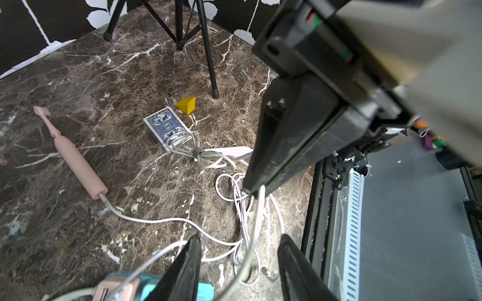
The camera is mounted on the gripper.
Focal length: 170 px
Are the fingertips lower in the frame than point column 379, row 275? No
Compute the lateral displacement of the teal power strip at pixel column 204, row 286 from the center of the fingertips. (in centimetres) 4.9 centimetres left
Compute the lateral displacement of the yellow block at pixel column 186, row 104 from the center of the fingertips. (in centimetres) 11.8 centimetres left
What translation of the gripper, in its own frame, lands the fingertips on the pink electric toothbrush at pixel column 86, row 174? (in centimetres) 26.4 centimetres left, 8.8 centimetres down, 18.0 centimetres forward
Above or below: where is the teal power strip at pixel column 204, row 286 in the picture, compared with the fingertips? Below
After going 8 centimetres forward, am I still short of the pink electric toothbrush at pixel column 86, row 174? Yes
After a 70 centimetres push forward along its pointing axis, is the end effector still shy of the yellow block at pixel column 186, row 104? No
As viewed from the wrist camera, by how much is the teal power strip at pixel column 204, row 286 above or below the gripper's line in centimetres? 21.3 centimetres down
